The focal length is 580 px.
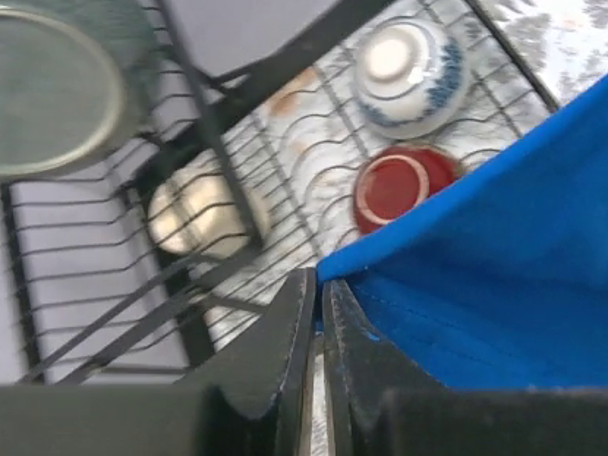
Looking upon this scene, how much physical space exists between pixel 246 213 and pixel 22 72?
18.2 cm

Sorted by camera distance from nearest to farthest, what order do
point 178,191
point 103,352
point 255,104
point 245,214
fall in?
1. point 245,214
2. point 103,352
3. point 178,191
4. point 255,104

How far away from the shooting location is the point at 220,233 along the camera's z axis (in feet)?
1.768

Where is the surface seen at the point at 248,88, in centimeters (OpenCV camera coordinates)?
(-6.0, -15.2, 62.5)

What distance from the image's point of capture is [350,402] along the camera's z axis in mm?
69

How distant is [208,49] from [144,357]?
0.348 m

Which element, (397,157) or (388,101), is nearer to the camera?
(397,157)

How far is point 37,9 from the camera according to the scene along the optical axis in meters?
0.343

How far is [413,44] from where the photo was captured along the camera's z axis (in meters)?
0.496

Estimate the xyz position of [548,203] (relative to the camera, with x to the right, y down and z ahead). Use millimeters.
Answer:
(72, -7, 167)

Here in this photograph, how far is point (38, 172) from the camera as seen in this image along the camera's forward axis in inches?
17.63

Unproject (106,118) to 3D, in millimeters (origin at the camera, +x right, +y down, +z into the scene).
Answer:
(-144, -80, 421)

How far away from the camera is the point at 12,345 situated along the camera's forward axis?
0.511 meters

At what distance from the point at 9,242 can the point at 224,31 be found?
0.328 m

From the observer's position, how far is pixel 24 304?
0.430 meters

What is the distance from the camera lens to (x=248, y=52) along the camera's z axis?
677 millimetres

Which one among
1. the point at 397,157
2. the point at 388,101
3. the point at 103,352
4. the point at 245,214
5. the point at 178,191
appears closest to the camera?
the point at 245,214

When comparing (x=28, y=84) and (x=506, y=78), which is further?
(x=506, y=78)

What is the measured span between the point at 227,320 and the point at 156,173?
0.183m

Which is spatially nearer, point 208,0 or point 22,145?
point 22,145

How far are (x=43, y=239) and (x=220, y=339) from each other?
0.727 feet

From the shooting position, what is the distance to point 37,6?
0.342 meters

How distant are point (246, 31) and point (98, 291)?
0.332 metres
